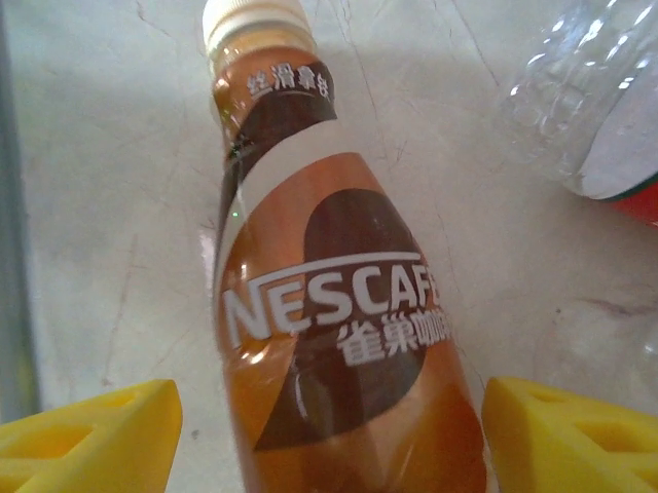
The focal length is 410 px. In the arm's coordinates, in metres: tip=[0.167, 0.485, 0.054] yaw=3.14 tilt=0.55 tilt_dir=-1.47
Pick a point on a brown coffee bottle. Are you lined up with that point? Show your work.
Brown coffee bottle: at (330, 299)
Spot straight below the gripper: (330, 400)
Error right in the picture ≈ 0.001 m
Error up in the picture ≈ 0.024 m
Picture right, in the arm's axes = (cos(yaw), sin(yaw)) = (cos(3.14), sin(3.14)) = (-1.000, 0.002)
Picture up, in the arm's axes = (-sin(yaw), cos(yaw)) = (-0.002, -1.000)
Move = error right × picture right + error up × picture up = 0.001 × (-1.000, 0.002) + 0.024 × (-0.002, -1.000) = (-0.001, -0.024) m
New position = tip + move = (0.167, 0.485) + (-0.001, -0.024) = (0.166, 0.461) m
Distance to move = √((-0.001)² + (-0.024)²) = 0.024 m
Lined up (within 0.02 m)? 0.024 ≥ 0.02, so no
